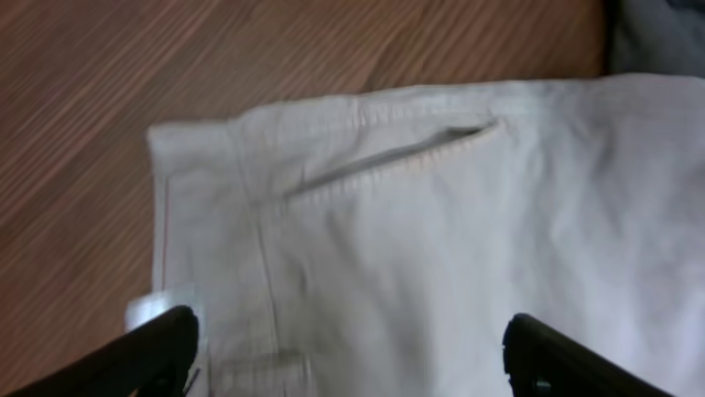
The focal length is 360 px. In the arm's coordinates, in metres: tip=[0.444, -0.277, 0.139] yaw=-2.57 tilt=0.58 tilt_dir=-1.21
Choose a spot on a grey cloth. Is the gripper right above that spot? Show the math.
Grey cloth: pixel (657, 25)
Spot straight below the gripper: (323, 279)
Error right in the picture ≈ 0.235 m
Error up in the picture ≈ 0.179 m
Picture right, in the arm's axes = (cos(yaw), sin(yaw)) = (cos(-2.57), sin(-2.57)) = (-0.841, -0.541)
Picture up, in the arm's axes = (-sin(yaw), cos(yaw)) = (0.541, -0.841)
Move = error right × picture right + error up × picture up = 0.235 × (-0.841, -0.541) + 0.179 × (0.541, -0.841) = (-0.101, -0.278) m
Target = tip + move = (0.444, -0.277) + (-0.101, -0.278) = (0.343, -0.555) m
Length of the move = √((-0.101)² + (-0.278)²) = 0.296 m
Lined up (within 0.02 m)? 0.296 ≥ 0.02, so no
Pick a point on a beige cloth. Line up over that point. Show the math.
Beige cloth: pixel (366, 264)
Spot straight below the gripper: (323, 279)
Error right in the picture ≈ 0.023 m
Error up in the picture ≈ 0.009 m
Picture right, in the arm's axes = (cos(yaw), sin(yaw)) = (cos(-2.57), sin(-2.57)) = (-0.841, -0.541)
Picture up, in the arm's axes = (-sin(yaw), cos(yaw)) = (0.541, -0.841)
Move = error right × picture right + error up × picture up = 0.023 × (-0.841, -0.541) + 0.009 × (0.541, -0.841) = (-0.014, -0.020) m
Target = tip + move = (0.444, -0.277) + (-0.014, -0.020) = (0.430, -0.297) m
Length of the move = √((-0.014)² + (-0.020)²) = 0.024 m
Already lined up (within 0.02 m)? 0.024 ≥ 0.02, so no
